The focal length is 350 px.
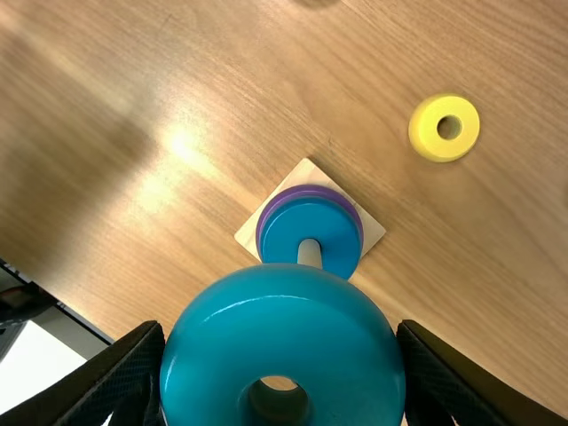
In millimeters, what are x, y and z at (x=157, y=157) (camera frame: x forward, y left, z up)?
(280, 98, 47)

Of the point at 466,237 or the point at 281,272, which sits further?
the point at 466,237

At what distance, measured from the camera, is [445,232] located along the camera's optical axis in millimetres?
276

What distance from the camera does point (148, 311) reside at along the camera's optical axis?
306 mm

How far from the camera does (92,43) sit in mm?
267

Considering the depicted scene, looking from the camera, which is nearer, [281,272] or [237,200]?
[281,272]

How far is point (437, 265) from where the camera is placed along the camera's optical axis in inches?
11.11

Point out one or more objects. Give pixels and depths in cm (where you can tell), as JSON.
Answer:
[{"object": "light blue ring", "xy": [284, 311]}, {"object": "purple ring", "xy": [311, 190]}, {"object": "dark blue ring", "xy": [286, 232]}, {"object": "peg", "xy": [310, 253], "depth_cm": 20.3}]

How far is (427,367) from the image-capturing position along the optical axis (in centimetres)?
7.4

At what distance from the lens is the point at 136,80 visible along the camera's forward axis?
0.885 ft

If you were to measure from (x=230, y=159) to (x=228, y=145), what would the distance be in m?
0.011

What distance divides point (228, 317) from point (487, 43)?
0.279 m

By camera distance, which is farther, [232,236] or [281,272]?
[232,236]

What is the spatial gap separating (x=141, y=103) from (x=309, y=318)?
0.830 ft

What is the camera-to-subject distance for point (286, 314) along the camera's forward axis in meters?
0.078

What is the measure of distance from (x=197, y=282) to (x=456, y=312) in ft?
0.728

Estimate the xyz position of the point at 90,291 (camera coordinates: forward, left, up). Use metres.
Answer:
(0.307, 0.169, -0.069)

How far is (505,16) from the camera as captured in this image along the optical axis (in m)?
0.244
